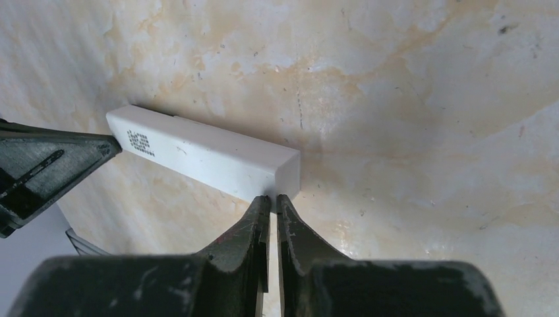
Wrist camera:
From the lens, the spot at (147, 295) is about 1.2 inches away.
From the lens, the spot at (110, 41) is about 8.2 inches away.
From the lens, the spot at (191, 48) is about 6.5 inches away.
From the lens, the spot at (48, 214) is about 23.7 inches away.
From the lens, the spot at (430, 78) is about 4.1 inches away.
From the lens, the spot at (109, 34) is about 8.0 inches away.
